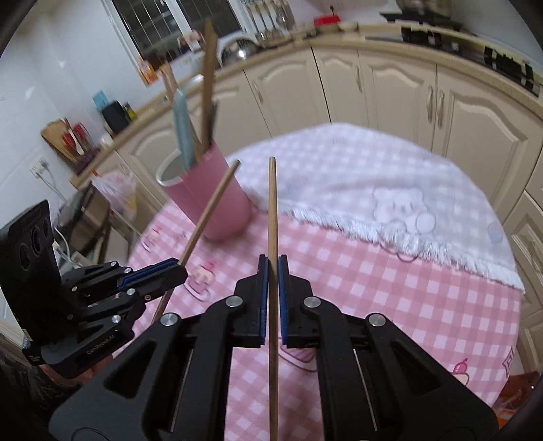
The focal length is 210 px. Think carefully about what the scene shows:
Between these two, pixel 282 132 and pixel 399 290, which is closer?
pixel 399 290

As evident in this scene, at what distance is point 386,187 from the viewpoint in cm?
23.1

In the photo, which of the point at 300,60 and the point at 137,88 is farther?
the point at 137,88

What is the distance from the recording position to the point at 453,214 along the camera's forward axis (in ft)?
0.568

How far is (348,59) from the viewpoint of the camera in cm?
75.9

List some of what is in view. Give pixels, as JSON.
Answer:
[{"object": "darker chopstick", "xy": [272, 210]}]

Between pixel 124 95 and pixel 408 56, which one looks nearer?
pixel 408 56

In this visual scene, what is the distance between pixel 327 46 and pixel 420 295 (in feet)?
3.777

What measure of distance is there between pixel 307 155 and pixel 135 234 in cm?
113.3

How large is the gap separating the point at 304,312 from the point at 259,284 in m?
0.026

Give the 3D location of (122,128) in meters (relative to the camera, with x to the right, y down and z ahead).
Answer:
(-1.011, -0.543, 1.061)

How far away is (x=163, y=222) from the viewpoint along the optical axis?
34.6 cm

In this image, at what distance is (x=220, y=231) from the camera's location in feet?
0.841

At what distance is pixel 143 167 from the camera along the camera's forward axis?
107.3 centimetres

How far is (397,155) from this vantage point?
10.10 inches

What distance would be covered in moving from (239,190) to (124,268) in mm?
163

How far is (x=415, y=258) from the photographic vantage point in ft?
0.551

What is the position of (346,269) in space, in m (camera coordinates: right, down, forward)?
(0.071, 0.059, 0.191)
